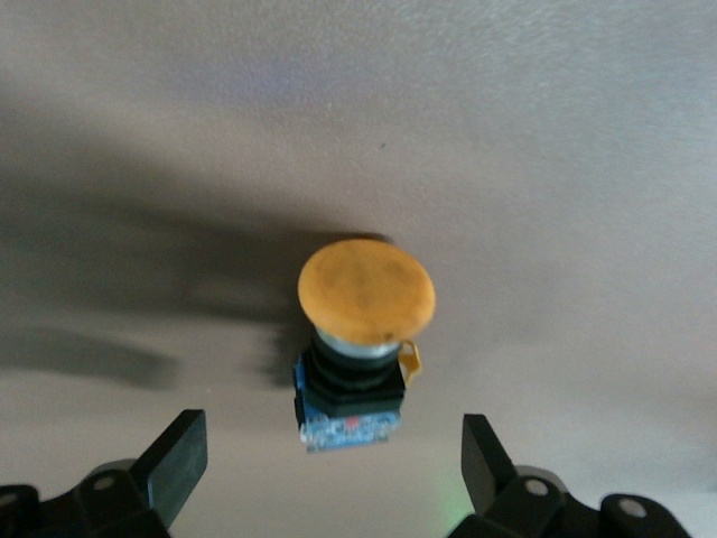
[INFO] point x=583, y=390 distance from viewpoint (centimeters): 23.7
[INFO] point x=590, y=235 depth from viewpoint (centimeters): 15.5
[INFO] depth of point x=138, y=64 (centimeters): 9.1
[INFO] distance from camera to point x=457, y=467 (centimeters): 27.3
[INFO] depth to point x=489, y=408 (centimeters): 22.8
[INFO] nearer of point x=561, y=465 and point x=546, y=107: point x=546, y=107
